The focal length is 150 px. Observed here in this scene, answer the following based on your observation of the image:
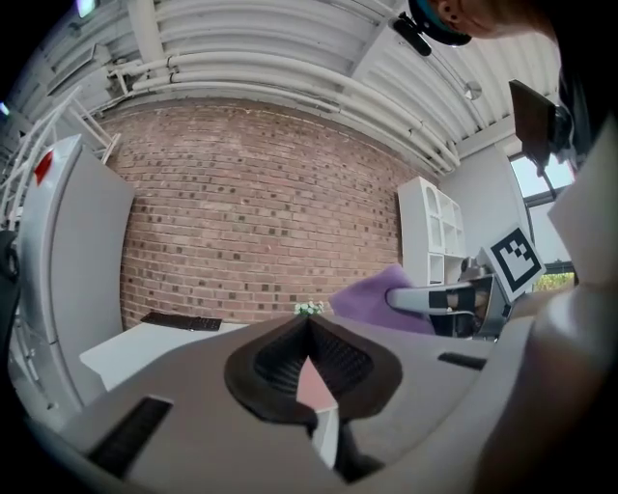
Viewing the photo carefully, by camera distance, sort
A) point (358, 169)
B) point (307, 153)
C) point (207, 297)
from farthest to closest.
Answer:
point (358, 169) > point (307, 153) > point (207, 297)

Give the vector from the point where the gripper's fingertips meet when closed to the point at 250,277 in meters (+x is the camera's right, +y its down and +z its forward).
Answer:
(-0.342, 0.147, 0.719)

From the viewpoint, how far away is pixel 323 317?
0.324ft

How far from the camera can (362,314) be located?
182 millimetres

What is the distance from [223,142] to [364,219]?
4.082 ft

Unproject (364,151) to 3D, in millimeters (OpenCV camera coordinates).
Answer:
(582, -927, 1266)

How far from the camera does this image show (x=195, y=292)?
2.341 feet

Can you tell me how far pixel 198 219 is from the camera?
76.3 centimetres

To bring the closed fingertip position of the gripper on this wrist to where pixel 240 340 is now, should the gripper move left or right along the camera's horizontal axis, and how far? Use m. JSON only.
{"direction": "left", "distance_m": 0.044}

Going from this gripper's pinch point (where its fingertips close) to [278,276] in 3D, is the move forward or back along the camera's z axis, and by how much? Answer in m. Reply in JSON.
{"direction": "forward", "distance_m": 0.771}

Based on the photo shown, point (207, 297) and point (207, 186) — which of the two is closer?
point (207, 297)

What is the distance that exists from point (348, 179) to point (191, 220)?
1.19m

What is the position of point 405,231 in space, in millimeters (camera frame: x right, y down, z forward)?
(881, -116, 1157)

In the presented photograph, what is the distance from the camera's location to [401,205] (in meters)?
1.21

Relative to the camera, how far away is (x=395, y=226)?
1.26 metres

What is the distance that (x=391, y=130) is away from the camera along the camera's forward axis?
3.894 feet

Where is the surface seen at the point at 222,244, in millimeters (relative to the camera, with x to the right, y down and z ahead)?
(-498, 4, 798)

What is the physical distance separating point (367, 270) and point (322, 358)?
112.1cm

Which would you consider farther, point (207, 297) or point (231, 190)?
point (231, 190)

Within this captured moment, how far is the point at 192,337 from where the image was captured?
499mm

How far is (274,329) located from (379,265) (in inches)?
48.87

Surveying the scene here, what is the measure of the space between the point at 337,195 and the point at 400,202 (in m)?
0.67

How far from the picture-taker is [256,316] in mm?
808

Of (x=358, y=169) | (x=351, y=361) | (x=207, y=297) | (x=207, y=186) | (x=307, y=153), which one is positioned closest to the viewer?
(x=351, y=361)

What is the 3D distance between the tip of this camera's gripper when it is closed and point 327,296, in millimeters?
921

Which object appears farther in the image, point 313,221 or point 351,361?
point 313,221

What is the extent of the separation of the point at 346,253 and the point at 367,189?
0.62 m
